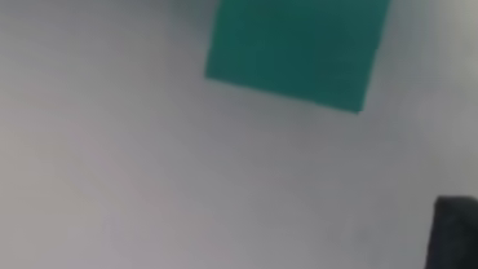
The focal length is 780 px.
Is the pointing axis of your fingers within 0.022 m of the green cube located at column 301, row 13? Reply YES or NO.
NO
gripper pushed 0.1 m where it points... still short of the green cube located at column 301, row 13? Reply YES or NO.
NO
